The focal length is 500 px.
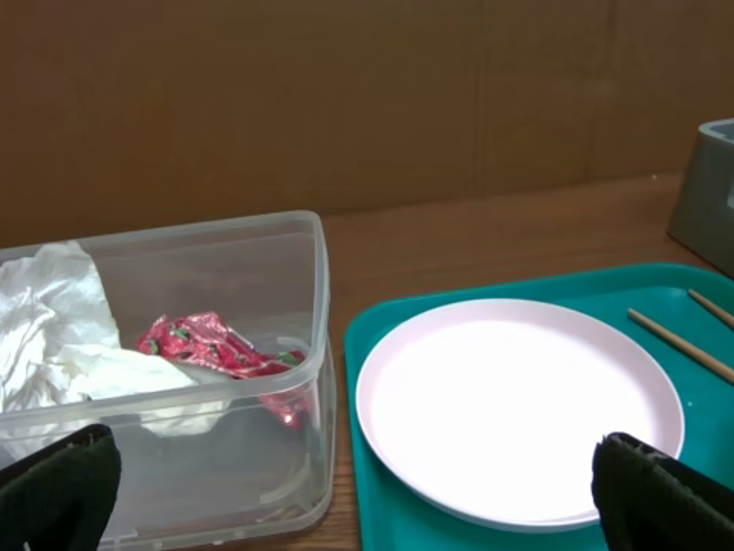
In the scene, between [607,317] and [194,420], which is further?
[607,317]

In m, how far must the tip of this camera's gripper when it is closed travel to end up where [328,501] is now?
0.194

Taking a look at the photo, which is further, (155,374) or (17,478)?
(155,374)

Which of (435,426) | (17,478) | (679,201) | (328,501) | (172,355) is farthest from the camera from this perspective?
(679,201)

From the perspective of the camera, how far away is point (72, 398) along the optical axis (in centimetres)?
30.3

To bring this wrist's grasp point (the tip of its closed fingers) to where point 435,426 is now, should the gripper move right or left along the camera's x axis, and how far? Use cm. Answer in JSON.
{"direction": "right", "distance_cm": 4.4}

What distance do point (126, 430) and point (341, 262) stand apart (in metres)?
0.318

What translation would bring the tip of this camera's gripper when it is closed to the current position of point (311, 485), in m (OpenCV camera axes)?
(-0.028, 0.079, 0.170)

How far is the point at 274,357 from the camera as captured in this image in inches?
13.11

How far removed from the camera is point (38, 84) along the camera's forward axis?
1.774ft

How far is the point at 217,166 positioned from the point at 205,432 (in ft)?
1.434

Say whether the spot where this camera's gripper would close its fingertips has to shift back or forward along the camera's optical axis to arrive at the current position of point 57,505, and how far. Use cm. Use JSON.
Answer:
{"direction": "back", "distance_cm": 2.0}

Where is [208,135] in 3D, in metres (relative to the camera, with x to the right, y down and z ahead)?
(-0.184, -0.162, 0.572)

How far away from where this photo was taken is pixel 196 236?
0.354 meters

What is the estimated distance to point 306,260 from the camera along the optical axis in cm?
36.4

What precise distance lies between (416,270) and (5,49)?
1.632 ft

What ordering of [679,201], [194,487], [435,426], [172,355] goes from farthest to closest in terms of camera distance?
[679,201], [172,355], [435,426], [194,487]

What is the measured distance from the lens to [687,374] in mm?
324

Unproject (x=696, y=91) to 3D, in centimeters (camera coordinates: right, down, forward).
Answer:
(38.1, -21.3, 57.5)

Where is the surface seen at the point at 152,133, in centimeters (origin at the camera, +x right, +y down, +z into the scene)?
(-24.9, -16.4, 57.0)

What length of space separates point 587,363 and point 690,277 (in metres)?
0.143

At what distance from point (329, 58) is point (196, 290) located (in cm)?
30.3

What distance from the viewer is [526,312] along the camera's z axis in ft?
1.214

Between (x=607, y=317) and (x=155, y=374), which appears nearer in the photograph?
(x=155, y=374)

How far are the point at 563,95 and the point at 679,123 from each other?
15.4 cm

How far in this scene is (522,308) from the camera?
1.220 feet

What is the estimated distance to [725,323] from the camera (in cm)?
36.1
